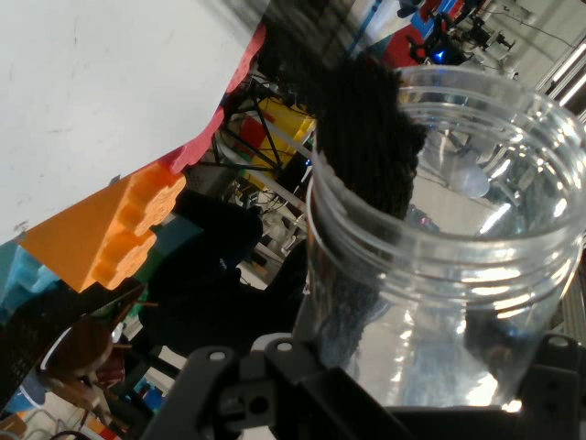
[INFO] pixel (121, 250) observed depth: 922 millimetres.
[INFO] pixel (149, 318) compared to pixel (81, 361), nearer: Pixel (81, 361).
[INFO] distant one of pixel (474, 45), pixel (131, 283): Pixel (474, 45).
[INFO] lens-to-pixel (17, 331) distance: 1034 millimetres.
